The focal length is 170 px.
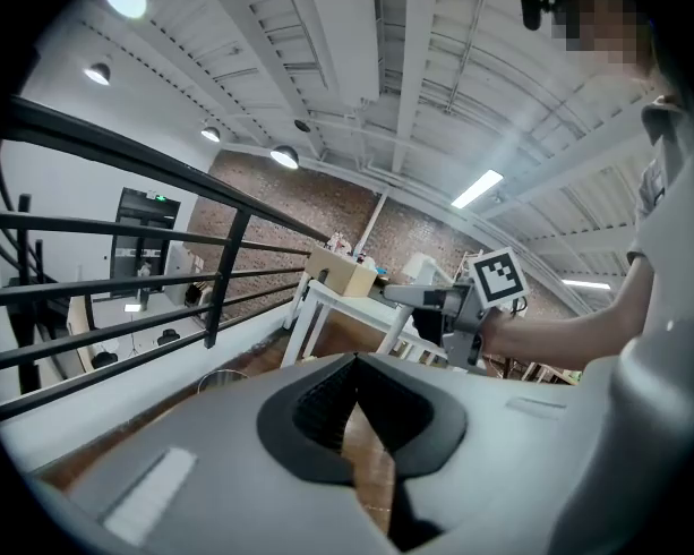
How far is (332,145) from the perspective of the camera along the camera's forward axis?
3.340 m

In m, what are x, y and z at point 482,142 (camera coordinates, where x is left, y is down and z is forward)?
(-1.782, -1.773, 1.495)

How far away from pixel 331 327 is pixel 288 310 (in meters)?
0.589

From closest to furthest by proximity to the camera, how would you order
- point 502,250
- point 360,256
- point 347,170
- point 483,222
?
point 502,250, point 360,256, point 483,222, point 347,170

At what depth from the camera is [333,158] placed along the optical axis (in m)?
3.694

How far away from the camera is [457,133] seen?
1599 mm

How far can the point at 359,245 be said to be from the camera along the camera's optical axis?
3.543 meters

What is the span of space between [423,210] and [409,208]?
1.071ft

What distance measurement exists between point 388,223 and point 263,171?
11.976 feet

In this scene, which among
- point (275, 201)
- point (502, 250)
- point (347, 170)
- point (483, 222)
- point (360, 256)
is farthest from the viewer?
point (275, 201)

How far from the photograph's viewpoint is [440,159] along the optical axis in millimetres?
2183

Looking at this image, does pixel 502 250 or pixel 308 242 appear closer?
pixel 502 250

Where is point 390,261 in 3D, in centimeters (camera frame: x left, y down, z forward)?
(-92.4, -35.2, 358.9)

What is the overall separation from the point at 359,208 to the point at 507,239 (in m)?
3.365

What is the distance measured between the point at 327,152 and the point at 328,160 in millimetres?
220

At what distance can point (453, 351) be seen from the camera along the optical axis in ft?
0.642

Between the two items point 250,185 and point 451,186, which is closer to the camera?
point 451,186

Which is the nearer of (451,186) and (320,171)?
(451,186)

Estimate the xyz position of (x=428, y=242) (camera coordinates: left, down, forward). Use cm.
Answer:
(-175.3, -73.9, 341.8)

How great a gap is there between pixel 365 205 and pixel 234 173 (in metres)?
4.049

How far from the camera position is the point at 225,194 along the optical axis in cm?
55.8

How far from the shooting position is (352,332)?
7.062 ft

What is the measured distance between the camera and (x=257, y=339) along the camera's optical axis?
124.6 cm
